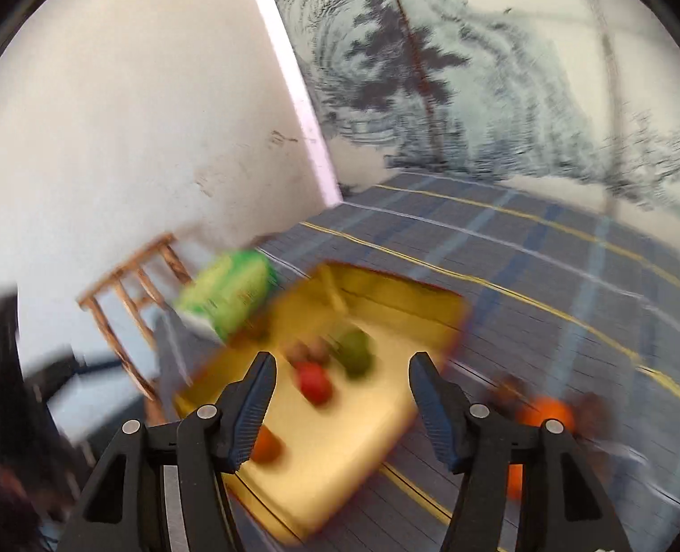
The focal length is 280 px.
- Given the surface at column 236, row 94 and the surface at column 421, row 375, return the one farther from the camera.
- The surface at column 236, row 94
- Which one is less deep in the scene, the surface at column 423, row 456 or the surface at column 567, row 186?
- The surface at column 423, row 456
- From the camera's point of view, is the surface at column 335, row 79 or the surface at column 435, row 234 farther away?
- The surface at column 335, row 79
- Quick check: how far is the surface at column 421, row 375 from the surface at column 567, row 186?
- 66.2 cm
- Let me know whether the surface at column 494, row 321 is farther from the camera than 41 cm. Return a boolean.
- False
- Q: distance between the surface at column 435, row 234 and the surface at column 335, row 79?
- 70.5 cm
